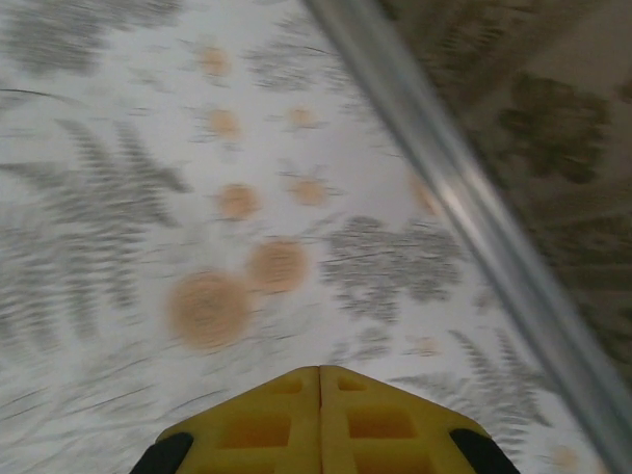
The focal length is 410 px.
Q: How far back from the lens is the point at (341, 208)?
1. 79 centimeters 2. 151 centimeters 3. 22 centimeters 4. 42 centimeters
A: 3
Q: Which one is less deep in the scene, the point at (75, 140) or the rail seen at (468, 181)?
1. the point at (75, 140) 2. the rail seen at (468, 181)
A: 1
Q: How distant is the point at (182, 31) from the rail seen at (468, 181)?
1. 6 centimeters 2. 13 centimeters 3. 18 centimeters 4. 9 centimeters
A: 3
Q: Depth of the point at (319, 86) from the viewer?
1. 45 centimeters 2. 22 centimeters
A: 2
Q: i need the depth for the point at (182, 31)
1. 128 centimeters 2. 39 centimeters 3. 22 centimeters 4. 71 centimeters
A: 3
